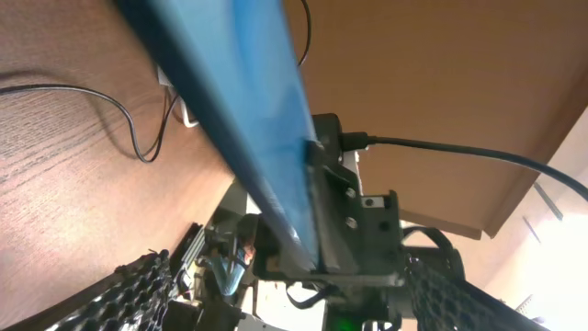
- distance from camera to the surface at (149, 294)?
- Roughly 3.6 inches
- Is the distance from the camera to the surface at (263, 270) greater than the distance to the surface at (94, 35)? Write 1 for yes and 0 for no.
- 0
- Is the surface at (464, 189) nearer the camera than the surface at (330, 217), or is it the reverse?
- The surface at (330, 217)
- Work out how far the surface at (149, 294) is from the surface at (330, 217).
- Roughly 3.5 inches
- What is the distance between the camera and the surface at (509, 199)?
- Roughly 31.8 inches
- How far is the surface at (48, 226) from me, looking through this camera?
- Roughly 11.3 inches
